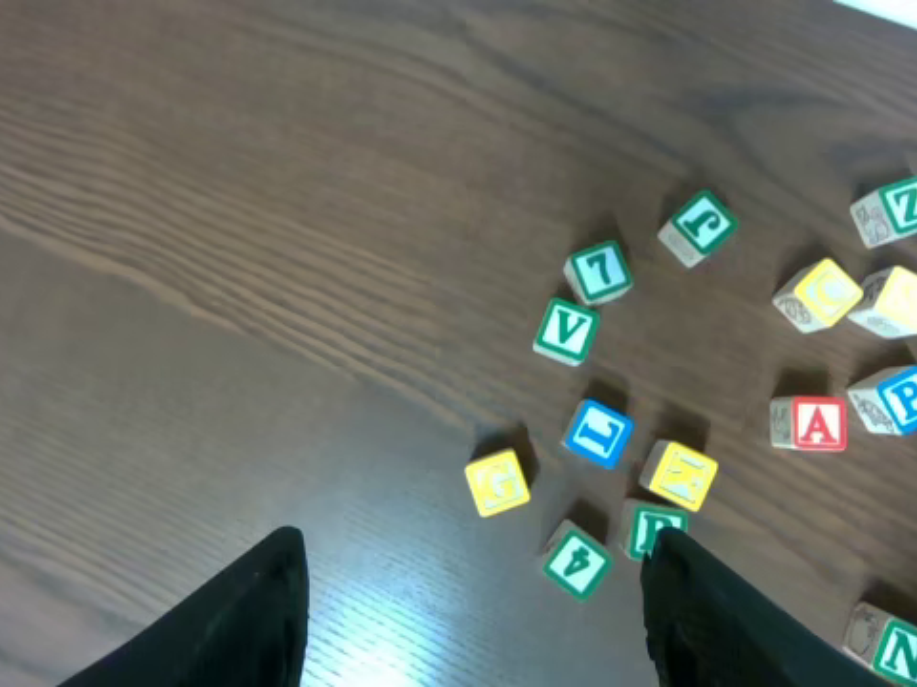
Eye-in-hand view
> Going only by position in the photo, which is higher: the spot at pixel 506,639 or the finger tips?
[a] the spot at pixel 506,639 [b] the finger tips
b
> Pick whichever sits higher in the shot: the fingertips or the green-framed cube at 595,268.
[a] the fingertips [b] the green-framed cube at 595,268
b
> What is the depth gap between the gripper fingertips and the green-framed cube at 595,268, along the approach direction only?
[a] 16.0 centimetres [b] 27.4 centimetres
b
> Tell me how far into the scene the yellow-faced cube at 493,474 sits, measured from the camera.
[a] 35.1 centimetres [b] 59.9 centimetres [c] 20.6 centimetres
a
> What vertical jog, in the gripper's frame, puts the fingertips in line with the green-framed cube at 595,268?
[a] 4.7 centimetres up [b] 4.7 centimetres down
b
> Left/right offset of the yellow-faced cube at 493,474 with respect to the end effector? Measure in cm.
1.4 centimetres right
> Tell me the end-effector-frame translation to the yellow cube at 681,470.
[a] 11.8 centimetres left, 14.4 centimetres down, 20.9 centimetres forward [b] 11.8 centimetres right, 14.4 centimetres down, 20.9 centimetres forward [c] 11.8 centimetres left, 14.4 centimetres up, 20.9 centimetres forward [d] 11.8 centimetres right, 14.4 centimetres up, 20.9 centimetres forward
b
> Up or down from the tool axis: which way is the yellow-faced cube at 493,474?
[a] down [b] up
a
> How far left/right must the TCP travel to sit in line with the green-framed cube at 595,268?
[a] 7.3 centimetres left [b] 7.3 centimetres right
b
